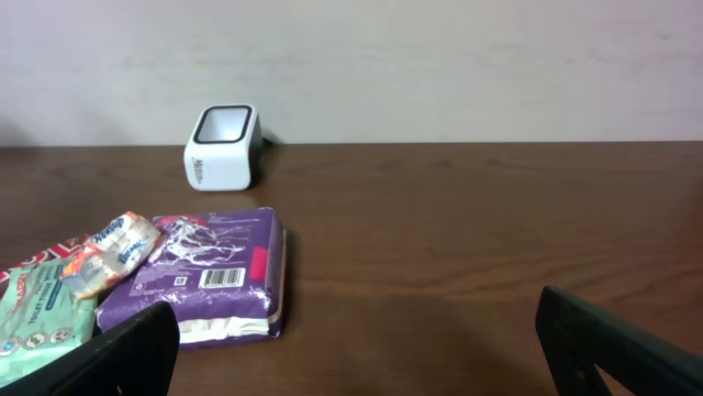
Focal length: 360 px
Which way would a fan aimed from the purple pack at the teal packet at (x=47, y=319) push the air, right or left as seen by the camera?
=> left
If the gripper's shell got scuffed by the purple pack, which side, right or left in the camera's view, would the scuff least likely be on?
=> right
